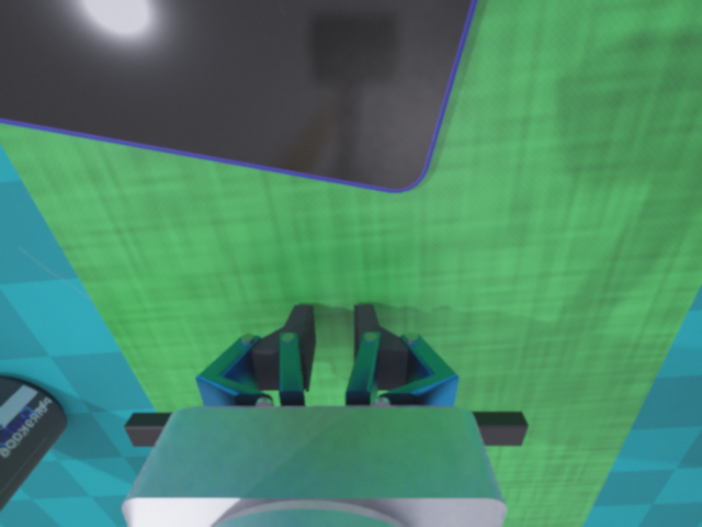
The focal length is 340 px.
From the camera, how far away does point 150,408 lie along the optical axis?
7.49 inches

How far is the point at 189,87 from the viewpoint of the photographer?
0.338ft

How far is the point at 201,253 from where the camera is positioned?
0.141 meters

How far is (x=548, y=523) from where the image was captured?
0.822 feet

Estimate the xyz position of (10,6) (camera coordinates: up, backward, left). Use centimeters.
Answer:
(7.0, -9.4, 9.3)

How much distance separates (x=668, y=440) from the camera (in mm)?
201

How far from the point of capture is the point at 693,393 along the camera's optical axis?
181 millimetres

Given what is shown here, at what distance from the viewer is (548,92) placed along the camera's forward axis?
0.111 m

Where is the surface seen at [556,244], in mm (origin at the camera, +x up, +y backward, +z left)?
(8, -138, -82)

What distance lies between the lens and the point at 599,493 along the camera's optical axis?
0.757ft
